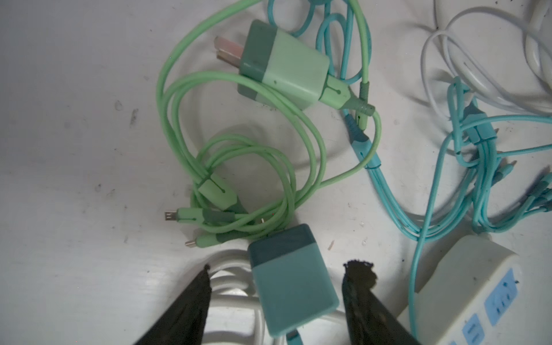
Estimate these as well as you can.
Counting items across the picture from one side, which side, left or right, should you count from for the pale green charger near 287,65 to be counted after the oblong white power strip near 466,298?
Right
Which is horizontally closer to the right edge of the image, the oblong white power strip near 466,298 or the pale green charger near 287,65?
The oblong white power strip
If the image is covered over from the bottom upward, is the pale green charger near 287,65 hidden before the oblong white power strip near 466,298?
No
